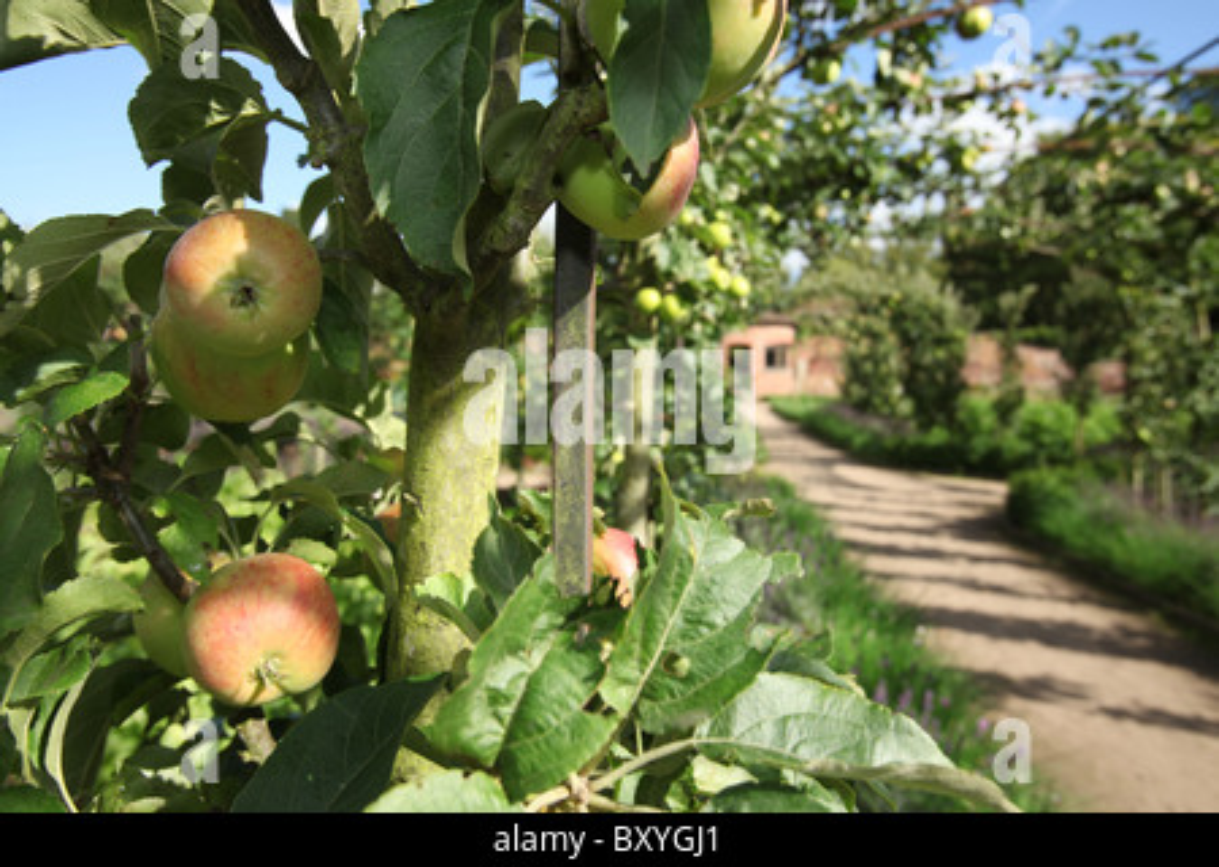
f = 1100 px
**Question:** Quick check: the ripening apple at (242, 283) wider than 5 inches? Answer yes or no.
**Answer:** no

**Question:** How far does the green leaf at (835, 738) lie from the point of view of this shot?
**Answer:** about 15.5 inches

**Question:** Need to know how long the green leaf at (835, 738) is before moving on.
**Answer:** about 4.4 inches

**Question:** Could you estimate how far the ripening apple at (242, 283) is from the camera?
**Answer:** about 18.9 inches

